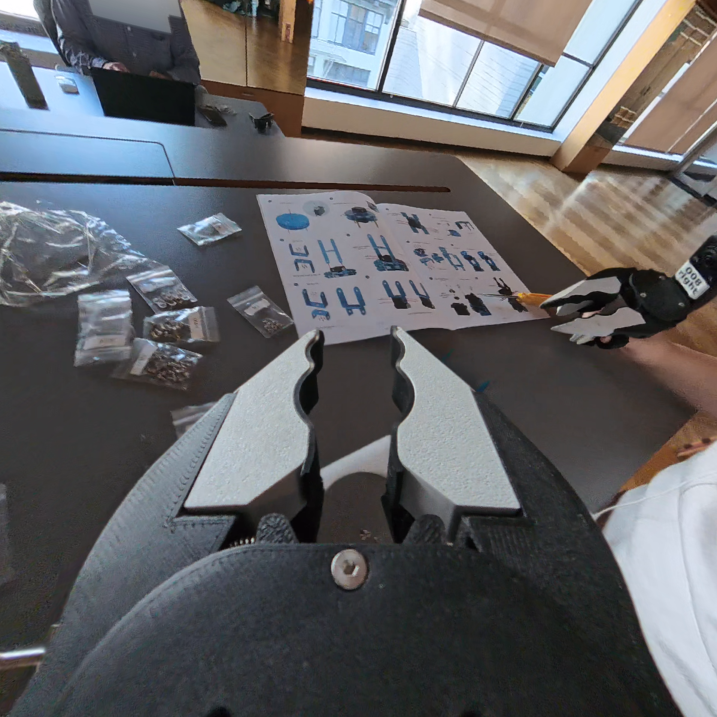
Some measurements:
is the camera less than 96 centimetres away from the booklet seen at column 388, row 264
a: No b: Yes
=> b
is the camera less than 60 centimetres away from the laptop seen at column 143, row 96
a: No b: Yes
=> a
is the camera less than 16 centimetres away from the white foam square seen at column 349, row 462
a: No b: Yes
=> a
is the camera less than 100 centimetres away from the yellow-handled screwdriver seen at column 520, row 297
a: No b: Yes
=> b
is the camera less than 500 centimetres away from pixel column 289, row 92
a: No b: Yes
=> b
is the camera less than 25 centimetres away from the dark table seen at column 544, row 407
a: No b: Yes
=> a
